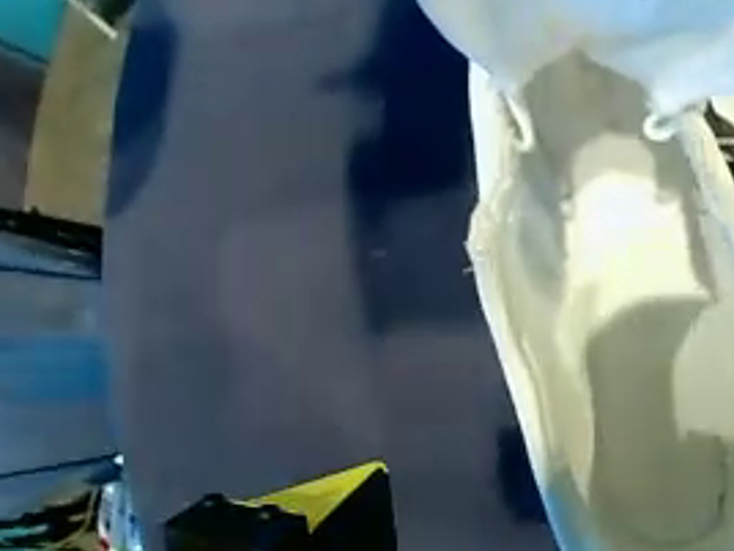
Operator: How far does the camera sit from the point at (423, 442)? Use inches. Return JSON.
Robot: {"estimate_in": 10.2}
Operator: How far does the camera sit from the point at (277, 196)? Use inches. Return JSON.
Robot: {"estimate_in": 12.3}
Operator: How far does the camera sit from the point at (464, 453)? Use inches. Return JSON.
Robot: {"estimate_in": 9.8}
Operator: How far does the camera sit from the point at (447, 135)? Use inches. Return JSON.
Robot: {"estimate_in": 10.4}
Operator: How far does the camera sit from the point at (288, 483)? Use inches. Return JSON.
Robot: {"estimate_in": 11.7}
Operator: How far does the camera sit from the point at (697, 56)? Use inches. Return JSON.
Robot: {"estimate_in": 4.1}
